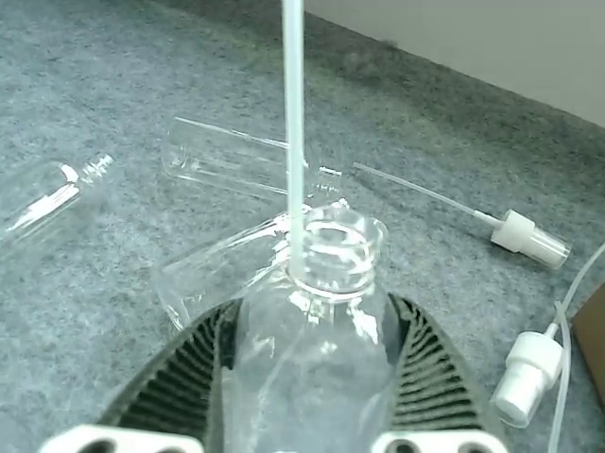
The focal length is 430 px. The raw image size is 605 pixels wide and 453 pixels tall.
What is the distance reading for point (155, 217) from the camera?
264mm

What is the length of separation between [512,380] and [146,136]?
285mm

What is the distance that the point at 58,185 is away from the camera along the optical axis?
274 millimetres

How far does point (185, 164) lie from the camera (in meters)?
0.301

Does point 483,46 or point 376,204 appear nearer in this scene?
point 376,204

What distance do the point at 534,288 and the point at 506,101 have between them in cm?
22.6

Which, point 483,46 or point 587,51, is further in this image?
point 483,46

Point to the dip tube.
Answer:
(295, 142)

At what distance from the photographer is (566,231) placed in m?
0.293

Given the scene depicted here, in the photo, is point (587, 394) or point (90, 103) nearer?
point (587, 394)

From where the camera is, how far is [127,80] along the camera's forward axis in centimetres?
37.0

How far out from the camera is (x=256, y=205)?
0.280 meters

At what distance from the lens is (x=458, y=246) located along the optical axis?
0.274 metres

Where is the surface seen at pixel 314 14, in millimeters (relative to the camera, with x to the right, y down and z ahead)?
(0, -254, 511)

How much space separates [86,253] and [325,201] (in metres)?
0.148

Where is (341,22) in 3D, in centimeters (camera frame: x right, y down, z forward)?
(3.2, -23.8, 49.6)

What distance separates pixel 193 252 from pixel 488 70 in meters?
0.350

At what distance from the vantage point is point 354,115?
369 mm
